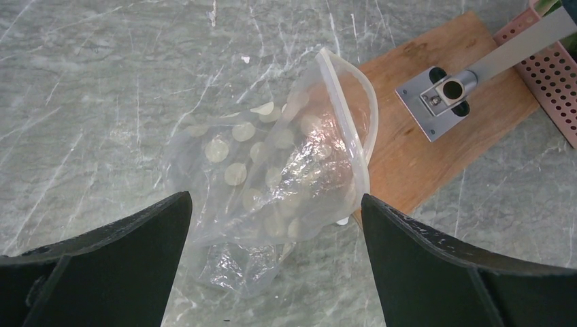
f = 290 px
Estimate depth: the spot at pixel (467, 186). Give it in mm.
463
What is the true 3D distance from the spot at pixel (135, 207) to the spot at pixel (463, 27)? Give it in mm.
616
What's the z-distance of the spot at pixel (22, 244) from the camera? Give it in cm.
29.6
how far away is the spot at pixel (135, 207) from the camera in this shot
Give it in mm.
332
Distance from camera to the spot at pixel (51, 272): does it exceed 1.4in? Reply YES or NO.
YES.
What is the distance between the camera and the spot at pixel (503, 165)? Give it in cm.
49.5
